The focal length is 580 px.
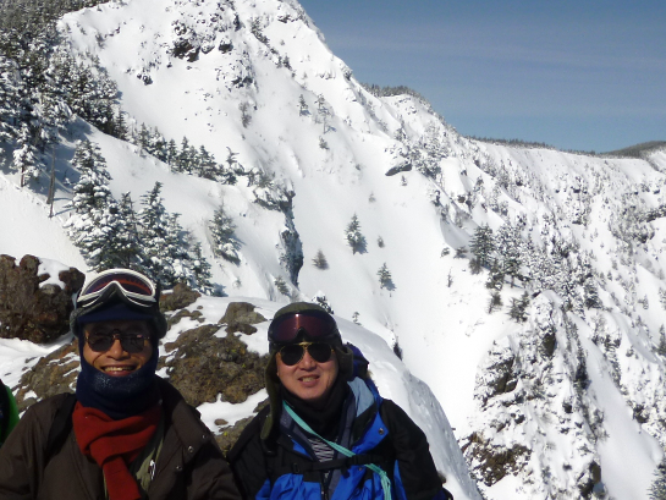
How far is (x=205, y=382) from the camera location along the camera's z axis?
32.4 ft

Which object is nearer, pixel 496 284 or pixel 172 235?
pixel 172 235

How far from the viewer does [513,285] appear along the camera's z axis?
62.7 meters

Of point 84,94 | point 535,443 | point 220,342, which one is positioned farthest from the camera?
point 84,94

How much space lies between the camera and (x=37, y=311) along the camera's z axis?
52.2 feet

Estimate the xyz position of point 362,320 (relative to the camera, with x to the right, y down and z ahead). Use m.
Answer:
(2.61, 6.93, 58.32)

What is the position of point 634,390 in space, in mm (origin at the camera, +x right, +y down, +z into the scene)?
(31067, 14667, 66495)

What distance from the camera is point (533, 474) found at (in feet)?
132

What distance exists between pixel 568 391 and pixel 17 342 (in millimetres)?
41126

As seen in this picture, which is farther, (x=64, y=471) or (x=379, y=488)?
(x=379, y=488)

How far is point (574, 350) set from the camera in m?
55.9

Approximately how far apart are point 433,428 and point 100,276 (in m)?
9.21

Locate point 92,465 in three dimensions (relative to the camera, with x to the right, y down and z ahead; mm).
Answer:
(-1272, 1136, 2955)

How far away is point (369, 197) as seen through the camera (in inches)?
2934

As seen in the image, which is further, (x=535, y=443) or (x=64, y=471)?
(x=535, y=443)

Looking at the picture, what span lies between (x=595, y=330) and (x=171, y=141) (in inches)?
2125

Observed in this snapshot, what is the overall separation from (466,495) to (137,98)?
71.4 meters

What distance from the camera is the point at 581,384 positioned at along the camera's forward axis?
5656cm

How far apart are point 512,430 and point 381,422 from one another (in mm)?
43749

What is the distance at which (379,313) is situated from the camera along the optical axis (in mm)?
61388

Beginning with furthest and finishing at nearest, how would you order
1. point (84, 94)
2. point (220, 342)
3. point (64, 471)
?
point (84, 94), point (220, 342), point (64, 471)

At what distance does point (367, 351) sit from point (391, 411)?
8.62 meters

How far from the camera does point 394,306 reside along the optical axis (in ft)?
211
